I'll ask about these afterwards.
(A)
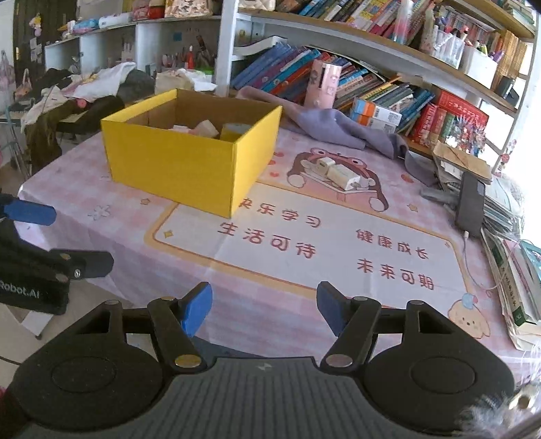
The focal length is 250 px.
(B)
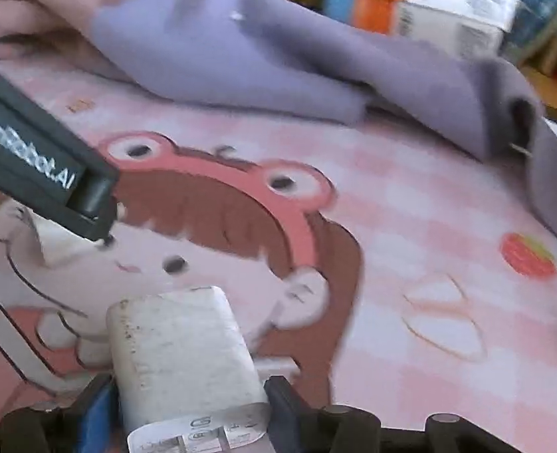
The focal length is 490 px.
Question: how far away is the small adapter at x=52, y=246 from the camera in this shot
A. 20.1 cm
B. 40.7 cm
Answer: A

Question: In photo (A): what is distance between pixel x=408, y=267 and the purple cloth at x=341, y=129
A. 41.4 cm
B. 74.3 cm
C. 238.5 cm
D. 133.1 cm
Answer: A

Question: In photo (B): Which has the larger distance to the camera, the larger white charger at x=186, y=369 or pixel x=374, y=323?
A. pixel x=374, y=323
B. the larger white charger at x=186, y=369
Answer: A

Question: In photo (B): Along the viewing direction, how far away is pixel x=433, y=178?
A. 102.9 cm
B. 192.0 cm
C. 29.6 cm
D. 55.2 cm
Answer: C

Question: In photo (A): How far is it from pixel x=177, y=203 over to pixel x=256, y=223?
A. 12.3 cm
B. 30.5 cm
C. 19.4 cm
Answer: A

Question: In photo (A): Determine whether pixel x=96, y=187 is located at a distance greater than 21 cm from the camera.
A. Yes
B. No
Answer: A

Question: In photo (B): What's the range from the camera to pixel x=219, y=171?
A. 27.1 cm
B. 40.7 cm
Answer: A

